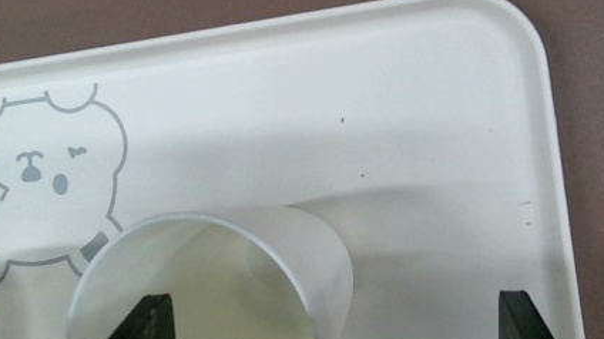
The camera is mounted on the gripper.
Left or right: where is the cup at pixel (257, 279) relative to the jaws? left
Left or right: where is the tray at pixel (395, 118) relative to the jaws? right
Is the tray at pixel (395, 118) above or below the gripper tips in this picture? above
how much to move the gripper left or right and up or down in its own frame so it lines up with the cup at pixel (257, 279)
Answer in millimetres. 37 mm to the left; 22 mm down
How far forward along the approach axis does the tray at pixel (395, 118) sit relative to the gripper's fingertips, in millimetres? around 67 mm
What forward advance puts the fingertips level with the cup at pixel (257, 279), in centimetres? around 6.3 cm
